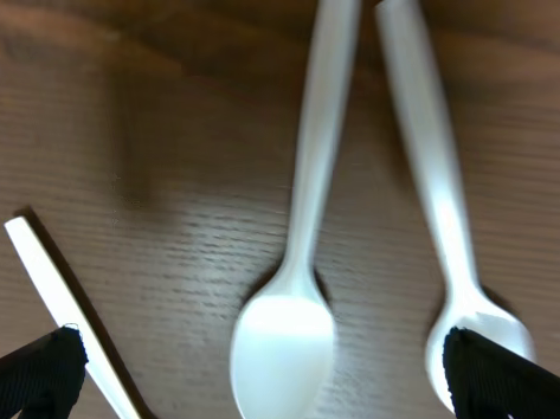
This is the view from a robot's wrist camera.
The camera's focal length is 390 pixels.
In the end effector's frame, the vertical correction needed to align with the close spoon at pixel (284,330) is 2.6 cm down.
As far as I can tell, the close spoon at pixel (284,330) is 13.8 cm from the camera.
